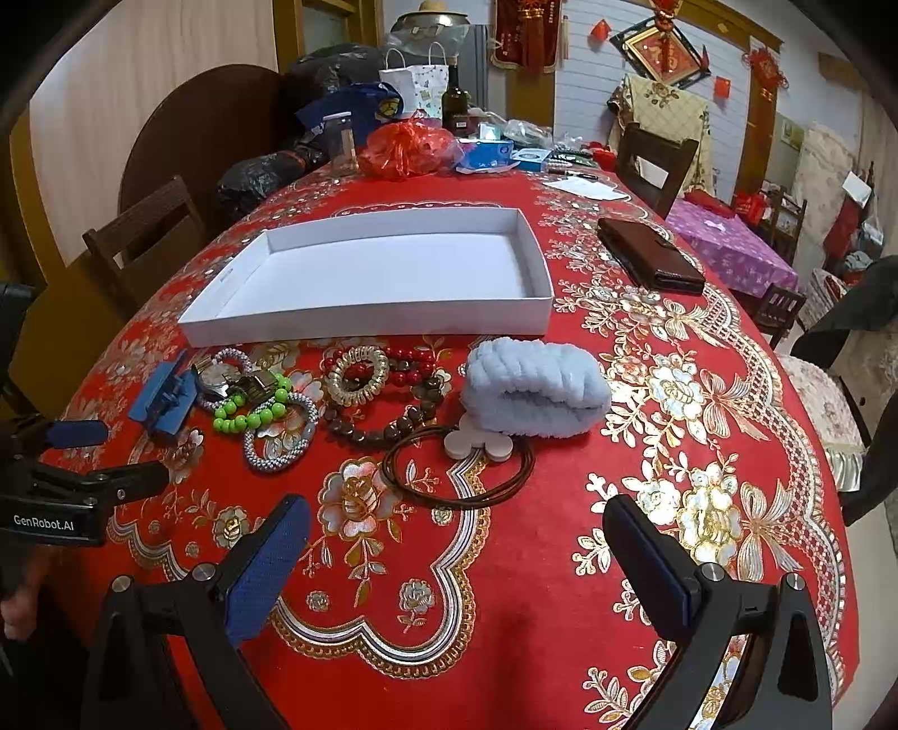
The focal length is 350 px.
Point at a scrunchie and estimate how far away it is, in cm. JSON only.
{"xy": [522, 386], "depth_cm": 16.6}
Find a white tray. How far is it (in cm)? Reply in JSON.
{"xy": [416, 269], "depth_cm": 32.6}
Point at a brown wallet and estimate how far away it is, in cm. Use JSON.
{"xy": [653, 262], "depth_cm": 30.5}
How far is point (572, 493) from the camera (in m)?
0.17
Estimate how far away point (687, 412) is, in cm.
20.0
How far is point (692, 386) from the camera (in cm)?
21.5
